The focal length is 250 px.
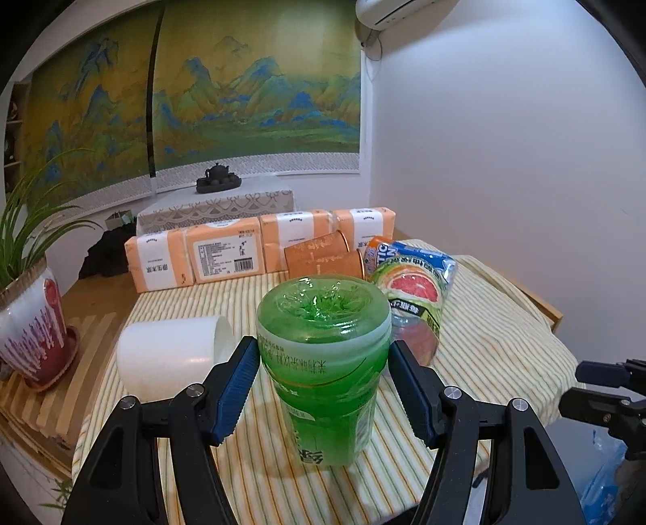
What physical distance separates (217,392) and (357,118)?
6.130 ft

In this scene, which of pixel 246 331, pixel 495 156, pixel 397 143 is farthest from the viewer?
pixel 397 143

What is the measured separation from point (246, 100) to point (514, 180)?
1.55m

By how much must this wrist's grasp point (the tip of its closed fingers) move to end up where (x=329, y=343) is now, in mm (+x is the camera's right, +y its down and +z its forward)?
(2, -10, -42)

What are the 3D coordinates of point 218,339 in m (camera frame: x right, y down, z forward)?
(-0.079, 0.048, 0.169)

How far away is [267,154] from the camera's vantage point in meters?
1.49

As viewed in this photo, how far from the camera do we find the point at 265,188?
3.489 ft

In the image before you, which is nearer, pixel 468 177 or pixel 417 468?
pixel 417 468

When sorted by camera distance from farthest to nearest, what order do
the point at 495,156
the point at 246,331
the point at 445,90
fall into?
the point at 445,90 → the point at 495,156 → the point at 246,331

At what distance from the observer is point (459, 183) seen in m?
0.96

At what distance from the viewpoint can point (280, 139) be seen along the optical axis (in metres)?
1.46

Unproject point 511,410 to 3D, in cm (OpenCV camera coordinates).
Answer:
(6.3, 4.5, 5.6)

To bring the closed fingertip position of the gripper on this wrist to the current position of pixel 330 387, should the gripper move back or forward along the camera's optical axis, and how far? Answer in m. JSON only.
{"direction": "back", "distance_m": 0.037}

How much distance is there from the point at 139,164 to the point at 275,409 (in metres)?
1.78

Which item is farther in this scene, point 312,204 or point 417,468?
point 312,204

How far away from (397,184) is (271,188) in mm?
832

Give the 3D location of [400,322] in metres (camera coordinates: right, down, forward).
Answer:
(0.056, 0.035, 0.176)

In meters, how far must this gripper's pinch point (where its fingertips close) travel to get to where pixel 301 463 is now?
0.10

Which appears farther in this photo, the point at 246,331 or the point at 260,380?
the point at 246,331

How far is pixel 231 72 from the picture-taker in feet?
3.69

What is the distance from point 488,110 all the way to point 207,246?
109.3cm

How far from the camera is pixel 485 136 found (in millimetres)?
737

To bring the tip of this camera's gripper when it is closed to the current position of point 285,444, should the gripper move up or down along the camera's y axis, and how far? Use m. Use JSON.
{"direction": "down", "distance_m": 0.091}

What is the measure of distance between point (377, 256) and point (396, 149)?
4.384ft

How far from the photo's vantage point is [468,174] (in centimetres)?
89.6

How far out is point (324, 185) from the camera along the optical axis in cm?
170.3

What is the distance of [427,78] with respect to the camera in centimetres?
91.5
